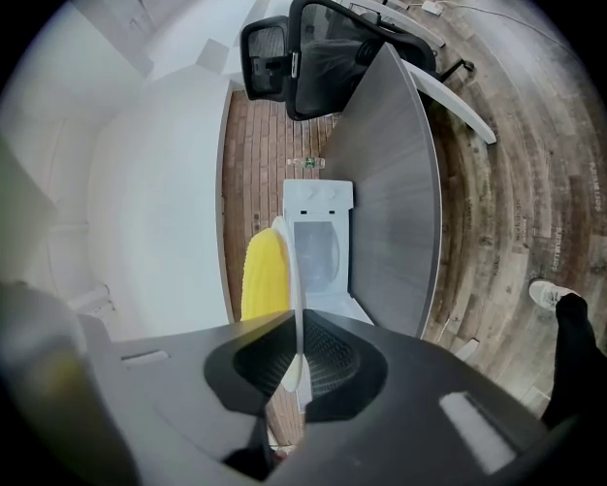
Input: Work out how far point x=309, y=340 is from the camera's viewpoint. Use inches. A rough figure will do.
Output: About 4 inches from the camera.
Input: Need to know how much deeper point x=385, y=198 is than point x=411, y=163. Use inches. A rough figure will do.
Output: About 4 inches further away.
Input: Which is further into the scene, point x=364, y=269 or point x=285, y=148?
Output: I think point x=285, y=148.
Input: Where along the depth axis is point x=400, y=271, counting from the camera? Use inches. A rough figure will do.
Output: Depth: 11 inches.
